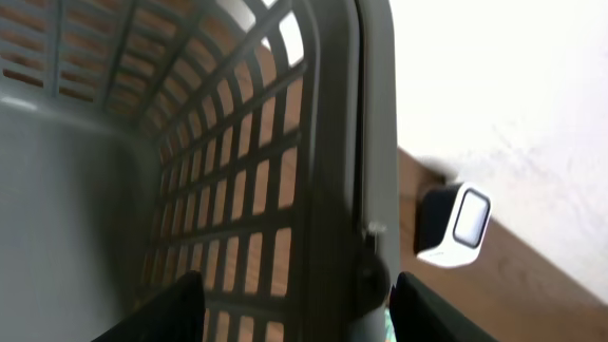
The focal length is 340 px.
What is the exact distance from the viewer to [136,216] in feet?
1.01

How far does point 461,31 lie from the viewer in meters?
0.37

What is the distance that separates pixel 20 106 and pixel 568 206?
0.78 m

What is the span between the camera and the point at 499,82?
0.42m

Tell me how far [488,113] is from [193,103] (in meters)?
0.40

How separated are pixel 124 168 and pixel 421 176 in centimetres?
47.6

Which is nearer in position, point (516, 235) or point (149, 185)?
point (149, 185)

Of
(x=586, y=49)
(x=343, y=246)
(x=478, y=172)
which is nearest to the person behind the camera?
(x=343, y=246)

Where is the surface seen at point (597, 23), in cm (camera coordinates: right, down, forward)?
(28.7, -14.4, 33.6)

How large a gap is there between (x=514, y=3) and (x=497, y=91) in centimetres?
11.8

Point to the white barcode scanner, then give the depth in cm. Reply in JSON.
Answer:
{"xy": [455, 227], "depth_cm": 50.5}

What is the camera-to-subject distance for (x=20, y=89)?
0.26 m

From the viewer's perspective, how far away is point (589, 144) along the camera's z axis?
466mm

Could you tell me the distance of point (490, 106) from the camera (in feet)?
1.49

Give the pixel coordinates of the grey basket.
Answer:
[327,137]

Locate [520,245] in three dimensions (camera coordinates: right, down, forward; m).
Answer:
(0.472, 0.162, 0.749)

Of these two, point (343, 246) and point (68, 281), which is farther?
point (68, 281)

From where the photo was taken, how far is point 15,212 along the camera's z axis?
0.859 ft

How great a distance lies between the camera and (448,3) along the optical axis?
13.85 inches
